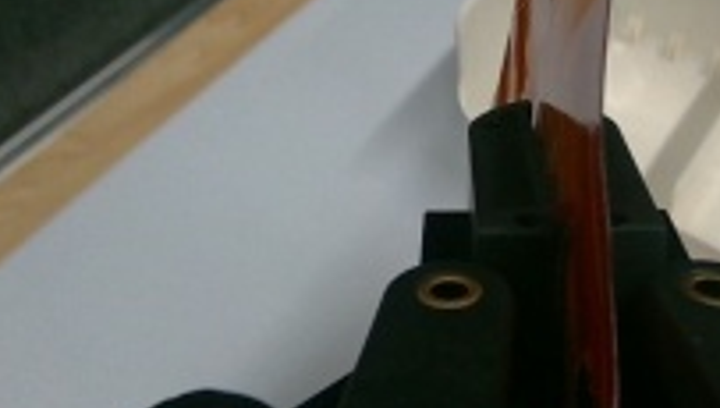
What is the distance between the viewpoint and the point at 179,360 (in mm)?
364

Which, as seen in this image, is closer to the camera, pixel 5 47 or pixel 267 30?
pixel 267 30

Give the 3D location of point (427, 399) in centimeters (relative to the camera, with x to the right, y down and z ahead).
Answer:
(0.5, 1.5, 6.1)

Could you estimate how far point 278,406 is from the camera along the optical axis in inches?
13.54

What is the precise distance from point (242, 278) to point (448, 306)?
0.32 meters

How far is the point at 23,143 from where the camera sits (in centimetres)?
129.5

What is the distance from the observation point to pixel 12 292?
397 mm

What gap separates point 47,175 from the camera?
456 millimetres

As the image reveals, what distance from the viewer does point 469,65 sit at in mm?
343

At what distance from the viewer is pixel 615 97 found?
1.318ft

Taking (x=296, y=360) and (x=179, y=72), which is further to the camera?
(x=179, y=72)

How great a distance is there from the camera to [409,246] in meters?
0.37

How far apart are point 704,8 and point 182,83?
304 mm

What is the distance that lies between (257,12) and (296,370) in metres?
0.25

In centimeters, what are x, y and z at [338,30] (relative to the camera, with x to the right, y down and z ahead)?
(-1.2, -10.5, 46.3)

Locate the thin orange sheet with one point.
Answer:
(572, 72)

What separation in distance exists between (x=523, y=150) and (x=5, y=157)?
4.305 feet

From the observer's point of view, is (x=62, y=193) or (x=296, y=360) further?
(x=62, y=193)
